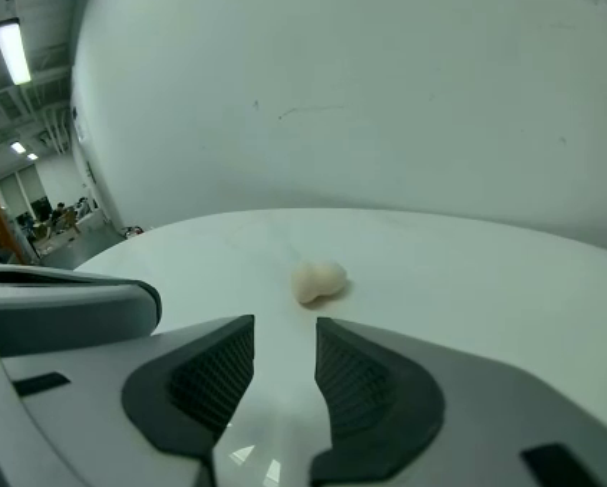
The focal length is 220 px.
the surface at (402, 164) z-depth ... 30.1cm
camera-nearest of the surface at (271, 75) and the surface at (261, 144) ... the surface at (271, 75)
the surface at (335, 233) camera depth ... 31.6cm
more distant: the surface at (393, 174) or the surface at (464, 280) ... the surface at (393, 174)
